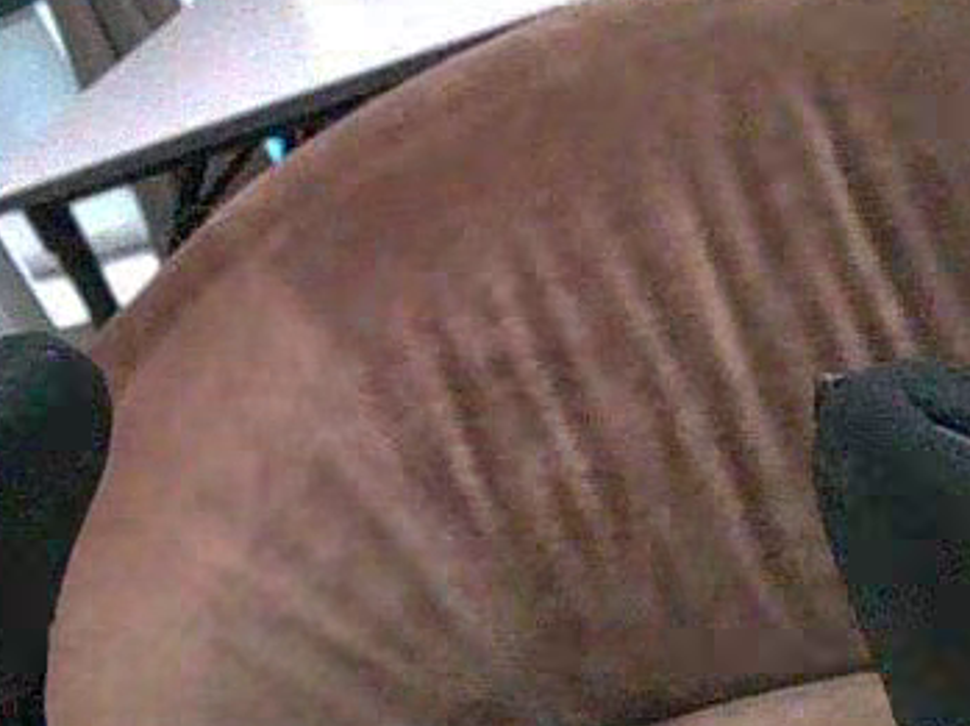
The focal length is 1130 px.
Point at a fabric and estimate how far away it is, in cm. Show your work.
Location: (454, 513)
Endpoints: (423, 78), (728, 699)
Span in the image = sqrt((728 - 423)^2 + (699 - 78)^2) = 692 px
Physical span: about 40.5 cm
Depth = focal length * physical span / span in the image = 1130 * 40.5 / 692 = 66.1 cm
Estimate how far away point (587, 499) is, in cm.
61.5
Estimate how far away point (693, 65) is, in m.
0.605
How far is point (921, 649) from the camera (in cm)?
8.1
